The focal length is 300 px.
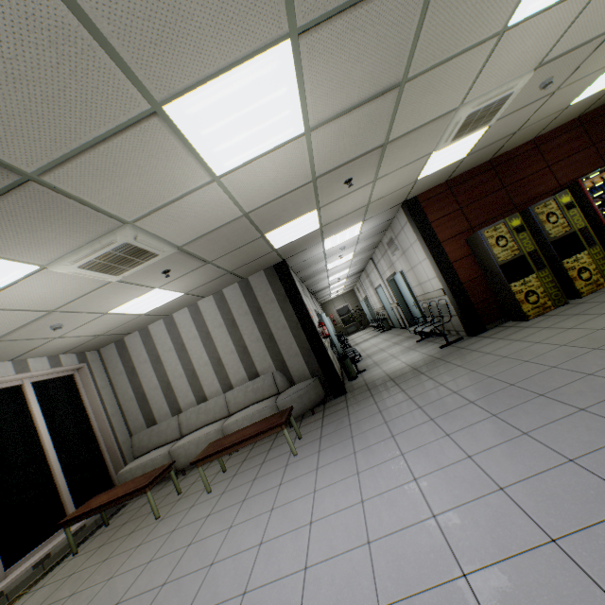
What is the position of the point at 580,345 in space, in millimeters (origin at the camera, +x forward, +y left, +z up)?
(3699, -3404, -526)

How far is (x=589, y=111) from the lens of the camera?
643 cm

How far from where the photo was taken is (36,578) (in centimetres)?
434

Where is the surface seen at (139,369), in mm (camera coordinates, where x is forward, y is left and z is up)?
(7160, 3860, -1577)

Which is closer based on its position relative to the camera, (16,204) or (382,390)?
(16,204)

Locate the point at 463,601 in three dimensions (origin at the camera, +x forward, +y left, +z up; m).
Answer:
(1.51, -0.80, -1.49)

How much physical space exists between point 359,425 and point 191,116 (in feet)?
13.7

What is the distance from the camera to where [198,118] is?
7.29 ft

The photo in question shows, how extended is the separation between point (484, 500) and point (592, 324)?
11.9 ft

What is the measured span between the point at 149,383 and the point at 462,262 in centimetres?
760

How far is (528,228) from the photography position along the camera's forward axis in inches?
234

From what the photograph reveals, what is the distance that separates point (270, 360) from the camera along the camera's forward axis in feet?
22.5

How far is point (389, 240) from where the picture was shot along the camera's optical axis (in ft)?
29.8

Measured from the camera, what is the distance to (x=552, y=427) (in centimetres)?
247

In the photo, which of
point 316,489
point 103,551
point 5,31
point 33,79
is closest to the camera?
point 5,31

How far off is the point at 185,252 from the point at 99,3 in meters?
3.07

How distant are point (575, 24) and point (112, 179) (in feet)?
15.9

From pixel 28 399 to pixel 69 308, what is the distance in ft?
8.50

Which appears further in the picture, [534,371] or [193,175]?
[534,371]

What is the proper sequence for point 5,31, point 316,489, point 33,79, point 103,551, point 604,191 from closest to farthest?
point 5,31 → point 33,79 → point 316,489 → point 103,551 → point 604,191

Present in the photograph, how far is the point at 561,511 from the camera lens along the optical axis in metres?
1.73

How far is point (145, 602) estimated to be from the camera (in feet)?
8.70

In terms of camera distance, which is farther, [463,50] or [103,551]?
[103,551]
